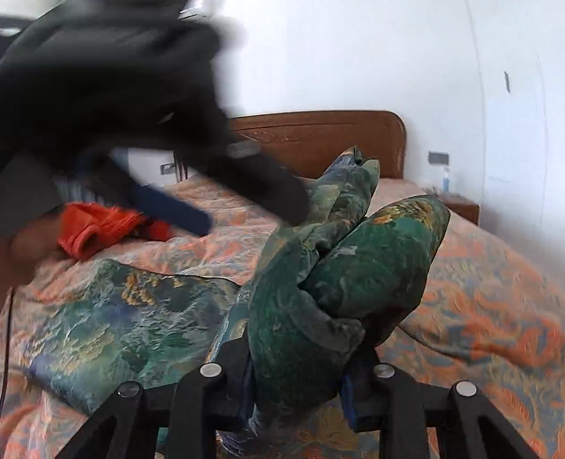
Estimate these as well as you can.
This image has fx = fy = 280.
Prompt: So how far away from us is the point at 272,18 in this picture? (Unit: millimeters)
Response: approx. 1751 mm

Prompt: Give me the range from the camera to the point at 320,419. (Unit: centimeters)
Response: approx. 18.4 cm

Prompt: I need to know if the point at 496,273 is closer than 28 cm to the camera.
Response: nope

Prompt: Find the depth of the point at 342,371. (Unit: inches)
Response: approx. 2.9 in

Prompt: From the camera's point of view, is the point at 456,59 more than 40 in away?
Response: yep

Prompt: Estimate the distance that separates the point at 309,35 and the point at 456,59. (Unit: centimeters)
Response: approx. 118.4 cm

